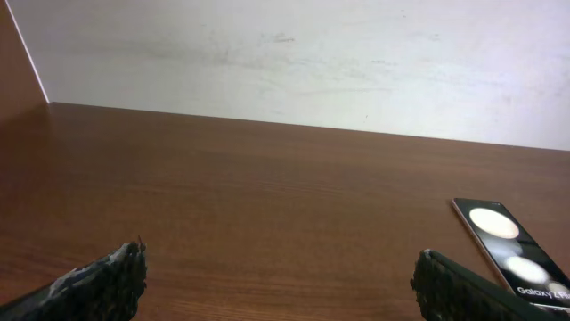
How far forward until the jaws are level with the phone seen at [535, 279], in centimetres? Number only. 15
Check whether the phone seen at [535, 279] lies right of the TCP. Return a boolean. True
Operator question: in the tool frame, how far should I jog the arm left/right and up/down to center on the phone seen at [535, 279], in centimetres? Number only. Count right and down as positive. 27, 17
